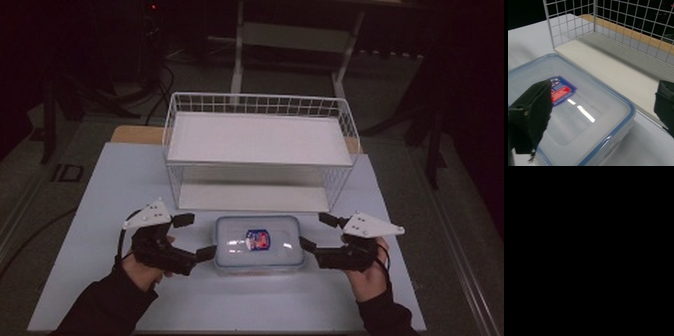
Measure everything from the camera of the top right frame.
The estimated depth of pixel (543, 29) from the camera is 20.7 in.
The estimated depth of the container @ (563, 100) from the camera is 7.6 in.
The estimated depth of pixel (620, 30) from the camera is 19.3 in.
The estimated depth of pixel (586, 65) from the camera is 13.6 in.
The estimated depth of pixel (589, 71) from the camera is 13.0 in.
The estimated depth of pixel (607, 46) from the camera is 16.0 in.
